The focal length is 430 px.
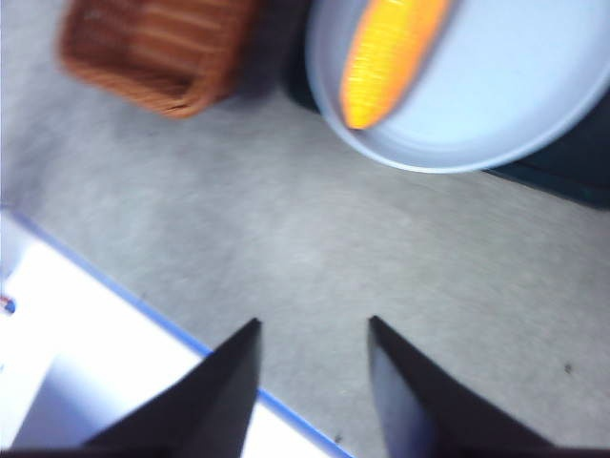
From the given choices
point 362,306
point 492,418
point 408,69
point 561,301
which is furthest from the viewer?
point 362,306

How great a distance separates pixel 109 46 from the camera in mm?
423

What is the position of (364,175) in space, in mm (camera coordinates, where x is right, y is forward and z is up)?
(39, 326, 40)

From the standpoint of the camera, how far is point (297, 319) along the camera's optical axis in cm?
33.7

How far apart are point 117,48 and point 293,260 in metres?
0.283

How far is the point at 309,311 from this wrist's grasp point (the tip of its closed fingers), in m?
0.214

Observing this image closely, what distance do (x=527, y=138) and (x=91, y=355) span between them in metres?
0.422

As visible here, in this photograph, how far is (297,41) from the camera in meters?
0.356

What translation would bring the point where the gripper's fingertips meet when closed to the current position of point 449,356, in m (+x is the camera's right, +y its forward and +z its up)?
(0.091, 0.166, -0.057)

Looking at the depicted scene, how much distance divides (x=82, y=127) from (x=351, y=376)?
380 millimetres

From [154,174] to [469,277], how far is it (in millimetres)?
298

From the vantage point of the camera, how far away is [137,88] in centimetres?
35.0

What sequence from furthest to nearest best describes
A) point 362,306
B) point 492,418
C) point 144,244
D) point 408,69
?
point 144,244 > point 362,306 > point 408,69 > point 492,418

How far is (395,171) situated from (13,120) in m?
0.472

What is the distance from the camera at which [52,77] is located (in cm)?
49.1

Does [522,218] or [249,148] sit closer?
[522,218]

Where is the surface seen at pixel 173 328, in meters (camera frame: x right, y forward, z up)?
(-0.125, 0.388, -0.091)

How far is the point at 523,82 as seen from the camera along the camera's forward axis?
0.280 m

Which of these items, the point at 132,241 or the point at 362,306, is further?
the point at 132,241

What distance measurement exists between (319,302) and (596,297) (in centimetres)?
18.0

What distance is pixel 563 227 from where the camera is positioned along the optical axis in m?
0.269

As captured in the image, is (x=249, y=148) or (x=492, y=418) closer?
(x=492, y=418)

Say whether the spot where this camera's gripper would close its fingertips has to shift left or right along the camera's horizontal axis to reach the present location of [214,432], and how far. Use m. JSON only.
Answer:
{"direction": "left", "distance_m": 0.019}

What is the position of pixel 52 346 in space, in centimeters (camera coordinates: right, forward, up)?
(-26.8, 44.6, -12.3)

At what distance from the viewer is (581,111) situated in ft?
0.806

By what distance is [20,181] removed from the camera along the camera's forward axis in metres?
0.500

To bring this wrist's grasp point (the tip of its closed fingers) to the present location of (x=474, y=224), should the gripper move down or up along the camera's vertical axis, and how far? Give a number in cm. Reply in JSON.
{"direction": "up", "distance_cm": 3.2}
